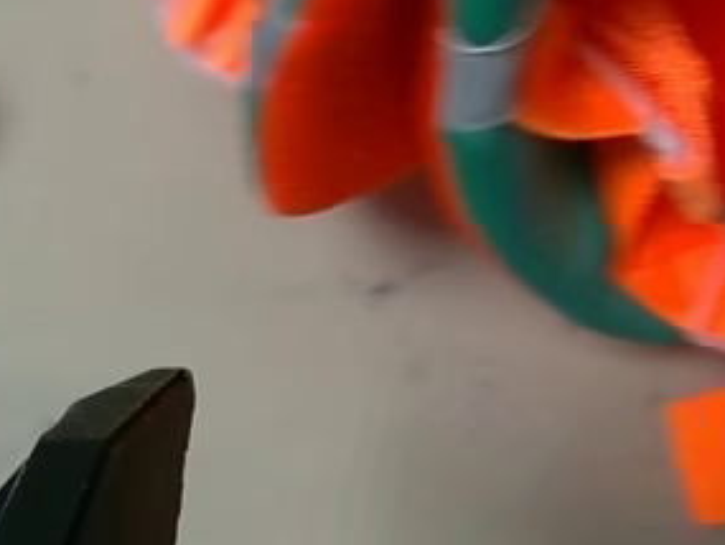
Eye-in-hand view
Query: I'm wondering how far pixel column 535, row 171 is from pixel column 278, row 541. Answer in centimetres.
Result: About 11.2 centimetres apart.
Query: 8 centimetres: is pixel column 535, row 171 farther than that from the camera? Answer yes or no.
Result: Yes
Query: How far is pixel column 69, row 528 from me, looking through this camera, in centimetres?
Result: Roughly 9.0 centimetres.
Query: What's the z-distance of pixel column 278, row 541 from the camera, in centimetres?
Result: The depth is 23.0 centimetres.
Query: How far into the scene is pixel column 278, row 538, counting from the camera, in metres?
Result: Estimated at 0.231 metres.
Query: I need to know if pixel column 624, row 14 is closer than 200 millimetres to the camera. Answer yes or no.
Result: Yes
